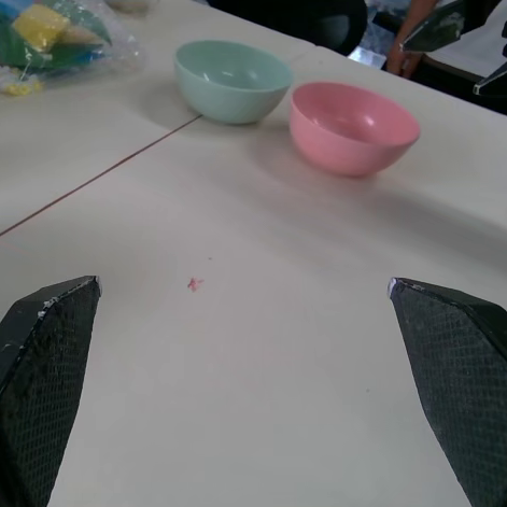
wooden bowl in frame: No
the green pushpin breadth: Green pushpin not found
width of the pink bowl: 11.1 centimetres
